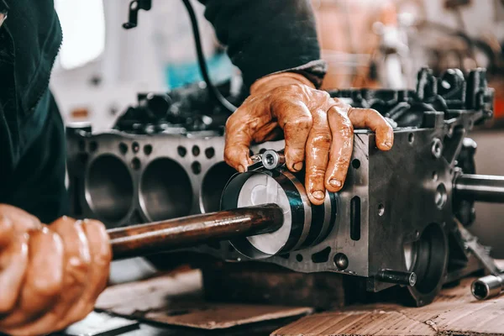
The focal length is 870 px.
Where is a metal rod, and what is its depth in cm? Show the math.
Location: (194, 231)
Edge pixels: (112, 244), (281, 214)
Span in the image = sqrt((281 - 112)**2 + (244 - 214)**2) = 172 px
Actual span ~ 15.2 cm
Depth = focal length * actual span / span in the image = 870 * 15.2 / 172 = 76.9 cm
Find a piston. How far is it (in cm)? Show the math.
Location: (291, 206)
Edge pixels: (227, 184), (327, 235)
Span in the image = sqrt((327 - 227)**2 + (235 - 184)**2) = 112 px
Actual span ~ 11.4 cm
Depth = focal length * actual span / span in the image = 870 * 11.4 / 112 = 88.6 cm
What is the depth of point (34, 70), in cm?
104.0
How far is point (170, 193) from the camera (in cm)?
116.4
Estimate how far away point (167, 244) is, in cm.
74.7
